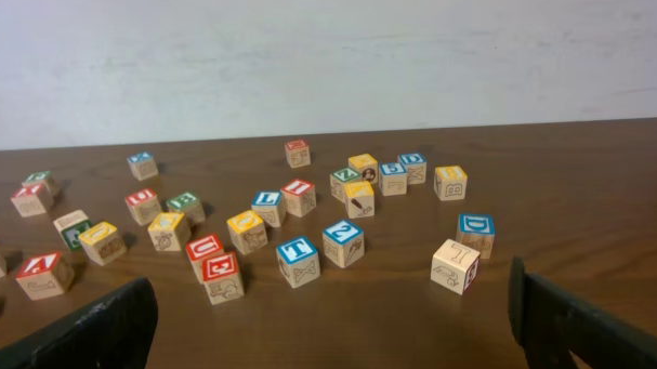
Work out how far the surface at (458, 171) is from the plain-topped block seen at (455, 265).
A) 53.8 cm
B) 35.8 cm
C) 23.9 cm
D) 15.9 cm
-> D
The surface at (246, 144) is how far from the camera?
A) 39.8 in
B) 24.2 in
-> B
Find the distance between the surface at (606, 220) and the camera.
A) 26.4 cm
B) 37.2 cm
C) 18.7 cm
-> B
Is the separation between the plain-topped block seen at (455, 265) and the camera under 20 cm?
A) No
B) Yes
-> A
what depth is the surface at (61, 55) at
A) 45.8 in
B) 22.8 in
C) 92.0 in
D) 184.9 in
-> B
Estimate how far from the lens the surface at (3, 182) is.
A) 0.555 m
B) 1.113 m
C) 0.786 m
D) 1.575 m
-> A
